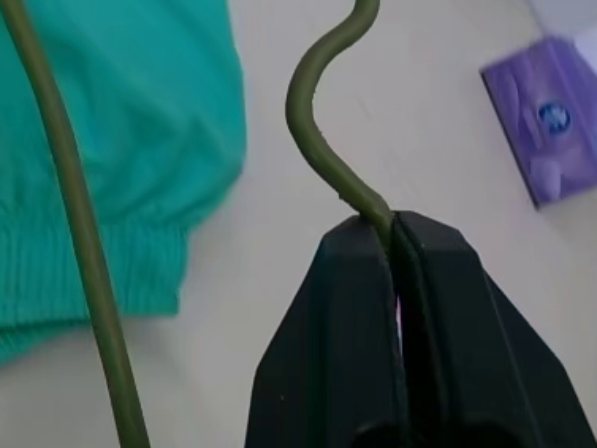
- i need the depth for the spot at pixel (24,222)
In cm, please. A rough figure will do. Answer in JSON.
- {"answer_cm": 17}
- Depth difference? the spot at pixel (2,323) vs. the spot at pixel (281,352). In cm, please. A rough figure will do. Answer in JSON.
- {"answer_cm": 9}
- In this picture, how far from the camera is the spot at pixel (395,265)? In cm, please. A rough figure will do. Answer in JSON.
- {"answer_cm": 9}
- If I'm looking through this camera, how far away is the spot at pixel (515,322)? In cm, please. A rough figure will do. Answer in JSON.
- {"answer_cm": 7}
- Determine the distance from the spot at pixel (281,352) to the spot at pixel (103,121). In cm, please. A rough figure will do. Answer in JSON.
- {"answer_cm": 13}
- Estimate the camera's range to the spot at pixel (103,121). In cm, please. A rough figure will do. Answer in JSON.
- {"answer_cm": 18}
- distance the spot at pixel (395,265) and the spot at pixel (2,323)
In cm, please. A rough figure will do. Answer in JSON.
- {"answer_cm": 12}
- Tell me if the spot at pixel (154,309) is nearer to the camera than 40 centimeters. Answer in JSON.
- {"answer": true}
